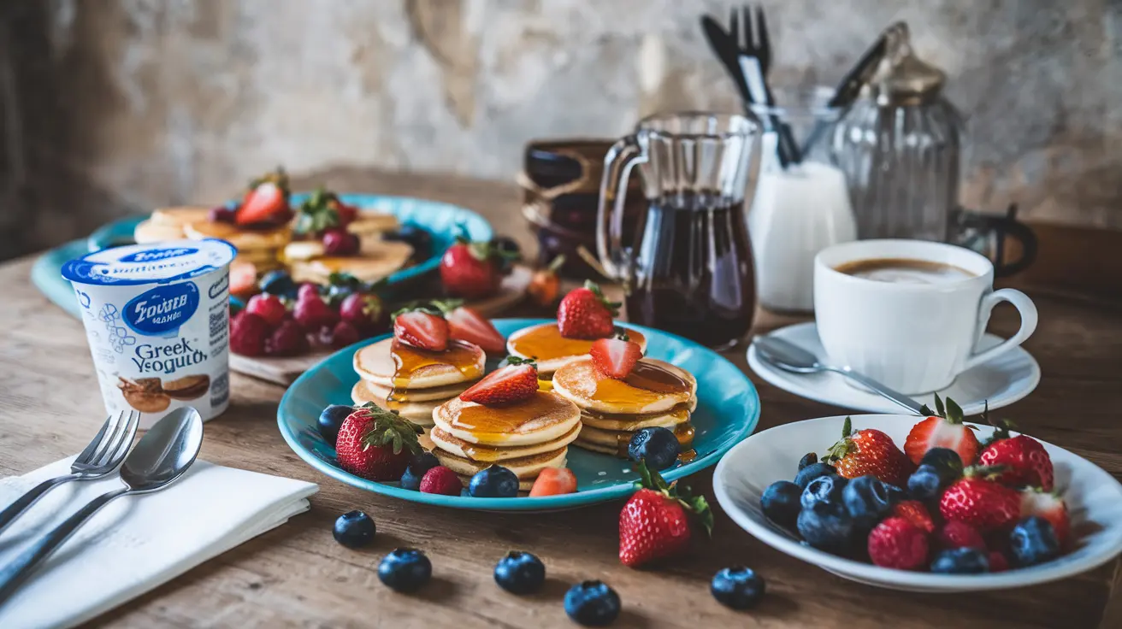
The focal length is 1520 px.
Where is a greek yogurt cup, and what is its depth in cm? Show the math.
Location: (158, 326)
Opposite edges: (138, 244), (179, 406)
Span in the image = √((179 - 138)² + (406 - 244)²) = 167 px
Physical span ≈ 8.6 cm
Depth = focal length × physical span / span in the image = 1520 × 8.6 / 167 = 78.3 cm
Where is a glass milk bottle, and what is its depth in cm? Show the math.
Location: (795, 203)
Opposite edges: (787, 311), (809, 91)
Span in the image = √((809 - 787)² + (311 - 91)²) = 221 px
Physical span ≈ 14.1 cm
Depth = focal length × physical span / span in the image = 1520 × 14.1 / 221 = 97.0 cm
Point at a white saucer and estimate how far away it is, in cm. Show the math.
Location: (964, 387)
Opposite edges: (748, 365), (1036, 385)
Span in the image = √((1036 - 748)² + (385 - 365)²) = 289 px
Physical span ≈ 15.6 cm
Depth = focal length × physical span / span in the image = 1520 × 15.6 / 289 = 82.0 cm
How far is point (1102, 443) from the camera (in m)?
0.780
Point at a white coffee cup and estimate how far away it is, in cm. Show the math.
Location: (912, 314)
Opposite edges: (815, 305), (1035, 327)
Span in the image = √((1035 - 815)² + (327 - 305)²) = 221 px
Physical span ≈ 11.7 cm
Depth = focal length × physical span / span in the image = 1520 × 11.7 / 221 = 80.5 cm
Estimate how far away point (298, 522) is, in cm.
70.5
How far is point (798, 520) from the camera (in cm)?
65.6
